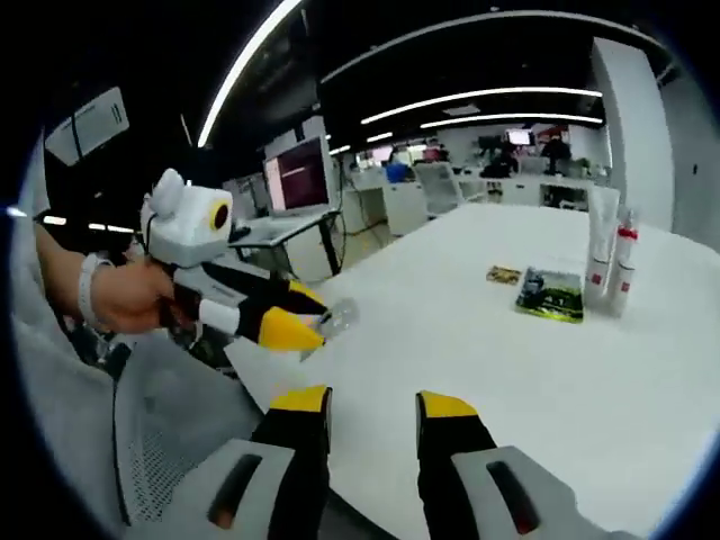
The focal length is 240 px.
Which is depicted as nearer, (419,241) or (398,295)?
(398,295)

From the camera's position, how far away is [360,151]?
4745 millimetres

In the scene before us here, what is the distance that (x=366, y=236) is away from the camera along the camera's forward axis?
344.4cm

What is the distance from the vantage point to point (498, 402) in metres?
0.195

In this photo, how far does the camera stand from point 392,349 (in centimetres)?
30.7

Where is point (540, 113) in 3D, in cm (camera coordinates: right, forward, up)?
(361.8, 322.8, 368.0)

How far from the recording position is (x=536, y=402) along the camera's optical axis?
0.580 feet

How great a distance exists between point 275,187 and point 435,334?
2.592ft

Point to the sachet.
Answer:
(339, 314)

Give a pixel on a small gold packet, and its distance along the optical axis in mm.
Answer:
[503, 273], 415 mm

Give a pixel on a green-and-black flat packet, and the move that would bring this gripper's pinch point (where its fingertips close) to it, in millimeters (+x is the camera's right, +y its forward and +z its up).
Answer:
(550, 295), offset (274, 181, 33)

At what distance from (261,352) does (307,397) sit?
31.5 cm

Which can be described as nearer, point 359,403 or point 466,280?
point 359,403

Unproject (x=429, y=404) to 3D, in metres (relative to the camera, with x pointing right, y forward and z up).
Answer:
(0.023, 0.090, -0.053)

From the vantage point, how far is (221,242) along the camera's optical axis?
18.4 centimetres

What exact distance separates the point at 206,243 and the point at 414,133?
5854 mm

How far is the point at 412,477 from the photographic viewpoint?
0.149 meters

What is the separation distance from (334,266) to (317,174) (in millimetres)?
394

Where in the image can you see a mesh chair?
[146, 439]

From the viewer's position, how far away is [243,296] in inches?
6.47

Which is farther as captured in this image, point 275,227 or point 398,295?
point 275,227
